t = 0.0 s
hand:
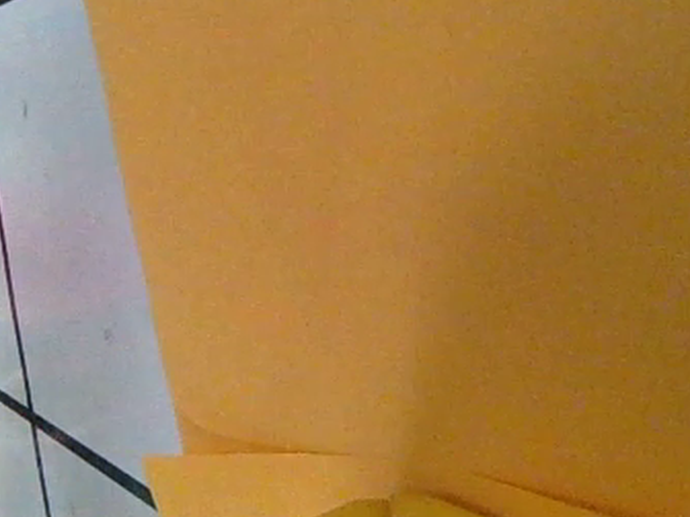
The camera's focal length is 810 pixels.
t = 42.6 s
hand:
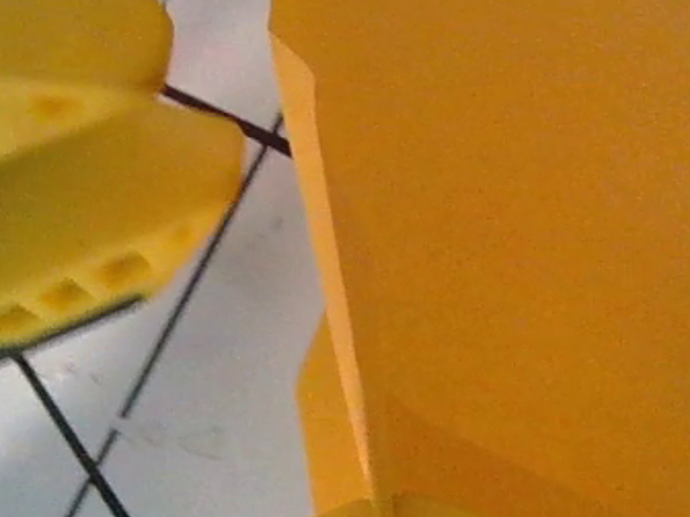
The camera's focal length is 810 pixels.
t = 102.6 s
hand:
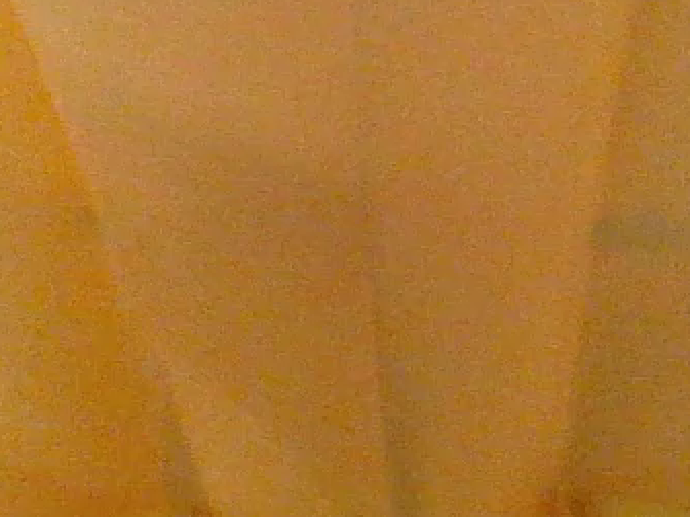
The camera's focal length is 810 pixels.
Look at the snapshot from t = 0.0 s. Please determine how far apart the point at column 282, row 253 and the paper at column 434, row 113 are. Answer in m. Roughly 0.033 meters.
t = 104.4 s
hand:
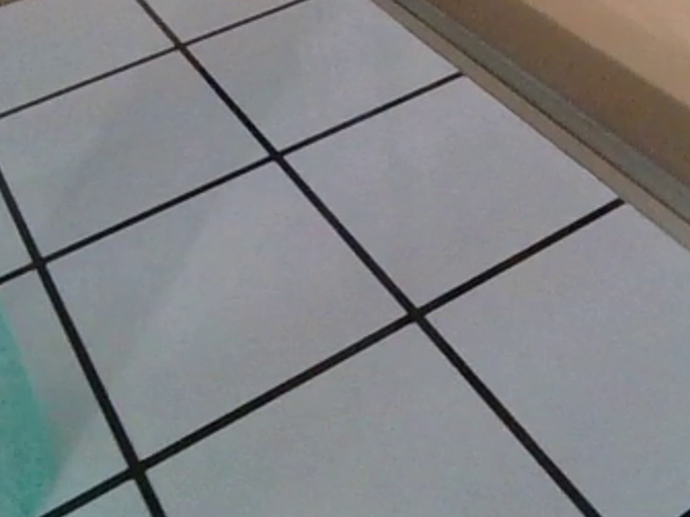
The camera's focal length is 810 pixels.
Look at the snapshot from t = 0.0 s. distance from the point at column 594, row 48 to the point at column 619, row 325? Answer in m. Roughly 0.024 meters.
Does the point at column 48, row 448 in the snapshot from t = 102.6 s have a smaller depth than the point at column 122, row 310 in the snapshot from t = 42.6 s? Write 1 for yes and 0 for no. 1
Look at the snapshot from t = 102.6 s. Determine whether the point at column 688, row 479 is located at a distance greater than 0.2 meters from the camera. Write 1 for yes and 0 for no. 0
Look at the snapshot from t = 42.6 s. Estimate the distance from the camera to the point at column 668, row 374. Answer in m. Roughly 0.120 meters.
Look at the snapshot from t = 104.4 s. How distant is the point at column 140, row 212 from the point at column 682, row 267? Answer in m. Roughly 0.202 meters.
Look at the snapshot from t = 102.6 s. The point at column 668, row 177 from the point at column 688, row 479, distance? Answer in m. Roughly 0.035 meters.
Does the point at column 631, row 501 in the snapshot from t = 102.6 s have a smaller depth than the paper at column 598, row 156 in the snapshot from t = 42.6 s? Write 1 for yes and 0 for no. 1
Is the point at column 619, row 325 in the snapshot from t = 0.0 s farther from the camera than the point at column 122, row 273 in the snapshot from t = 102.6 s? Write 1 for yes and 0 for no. 0
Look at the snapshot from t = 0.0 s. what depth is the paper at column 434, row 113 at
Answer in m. Roughly 0.081 meters.
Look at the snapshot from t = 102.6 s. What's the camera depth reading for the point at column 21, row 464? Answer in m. Roughly 0.095 meters.
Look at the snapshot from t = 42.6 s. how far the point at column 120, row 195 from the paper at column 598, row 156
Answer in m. Roughly 0.084 meters.
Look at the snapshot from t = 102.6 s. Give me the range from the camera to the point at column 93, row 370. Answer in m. Roughly 0.097 meters.
